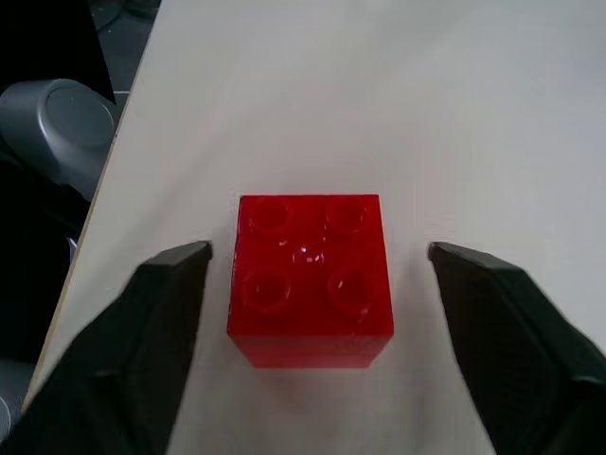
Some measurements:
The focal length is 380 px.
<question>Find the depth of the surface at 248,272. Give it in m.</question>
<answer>0.078m</answer>
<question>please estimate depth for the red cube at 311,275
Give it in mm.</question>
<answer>78mm</answer>
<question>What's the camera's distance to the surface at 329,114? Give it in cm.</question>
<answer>14.6cm</answer>
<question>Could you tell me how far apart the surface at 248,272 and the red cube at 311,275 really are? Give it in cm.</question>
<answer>1.3cm</answer>
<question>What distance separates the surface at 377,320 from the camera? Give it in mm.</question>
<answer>73mm</answer>
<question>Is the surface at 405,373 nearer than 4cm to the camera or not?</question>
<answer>No</answer>
